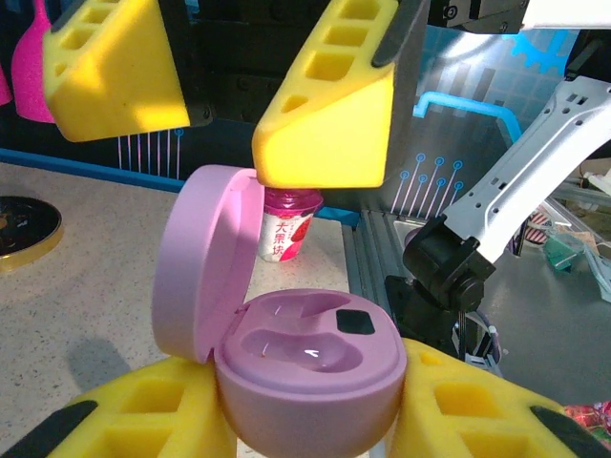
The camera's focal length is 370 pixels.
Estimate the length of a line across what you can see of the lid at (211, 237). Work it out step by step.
Real size ~ 3.5 cm
Endpoints: (181, 355), (230, 167)
Apparent size = sqrt((230 - 181)**2 + (355 - 167)**2) = 194 px
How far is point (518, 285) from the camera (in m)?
0.62
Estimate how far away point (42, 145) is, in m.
0.70
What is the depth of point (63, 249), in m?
0.48
